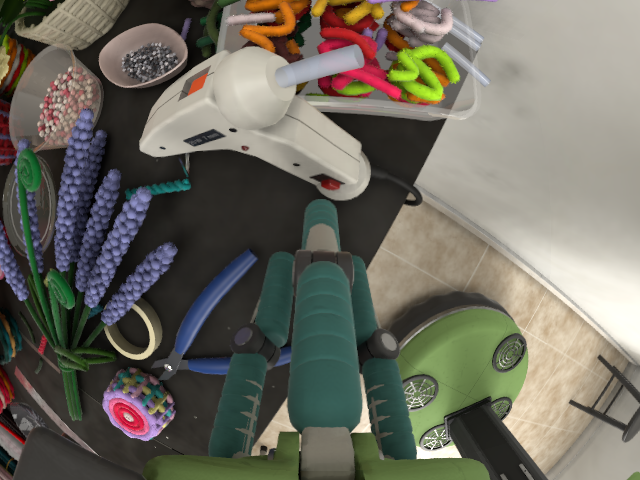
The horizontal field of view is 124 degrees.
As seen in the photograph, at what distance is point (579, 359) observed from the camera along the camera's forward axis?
103.5cm

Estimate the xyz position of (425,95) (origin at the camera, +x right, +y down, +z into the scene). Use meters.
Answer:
(0.051, -0.069, 0.124)

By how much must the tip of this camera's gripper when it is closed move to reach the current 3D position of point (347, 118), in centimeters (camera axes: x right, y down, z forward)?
(1.7, -8.1, 3.0)

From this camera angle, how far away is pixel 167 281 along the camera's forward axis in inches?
6.75

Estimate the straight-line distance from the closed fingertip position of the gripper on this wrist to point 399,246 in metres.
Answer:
0.84

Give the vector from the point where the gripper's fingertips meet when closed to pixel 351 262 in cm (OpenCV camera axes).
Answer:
(0.9, -0.4, -5.1)

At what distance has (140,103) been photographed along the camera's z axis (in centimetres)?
15.5

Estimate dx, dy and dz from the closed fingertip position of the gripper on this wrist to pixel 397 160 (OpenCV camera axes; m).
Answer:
(0.046, -0.057, 0.034)

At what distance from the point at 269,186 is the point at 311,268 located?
10.2cm

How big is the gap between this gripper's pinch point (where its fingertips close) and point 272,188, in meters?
0.06

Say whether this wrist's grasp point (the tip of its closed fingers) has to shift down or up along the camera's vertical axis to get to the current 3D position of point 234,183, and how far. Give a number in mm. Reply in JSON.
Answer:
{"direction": "up", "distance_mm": 43}

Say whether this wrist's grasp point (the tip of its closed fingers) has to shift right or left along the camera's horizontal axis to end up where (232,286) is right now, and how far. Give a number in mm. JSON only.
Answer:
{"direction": "left", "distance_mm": 52}

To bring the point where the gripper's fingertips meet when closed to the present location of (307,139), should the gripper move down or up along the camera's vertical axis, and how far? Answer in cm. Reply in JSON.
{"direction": "up", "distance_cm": 5.1}

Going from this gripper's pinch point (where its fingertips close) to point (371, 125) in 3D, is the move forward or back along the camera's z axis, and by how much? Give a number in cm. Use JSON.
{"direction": "forward", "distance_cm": 3.1}

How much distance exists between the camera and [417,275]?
941mm

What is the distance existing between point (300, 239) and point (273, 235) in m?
0.02

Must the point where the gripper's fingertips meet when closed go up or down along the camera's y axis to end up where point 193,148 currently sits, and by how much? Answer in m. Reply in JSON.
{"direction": "up", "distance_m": 0.051}

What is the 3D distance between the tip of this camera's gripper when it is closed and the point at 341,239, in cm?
4.3

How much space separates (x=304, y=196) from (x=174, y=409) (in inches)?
7.54

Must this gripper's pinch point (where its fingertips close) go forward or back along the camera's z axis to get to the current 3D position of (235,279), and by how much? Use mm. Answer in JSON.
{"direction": "forward", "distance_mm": 34}
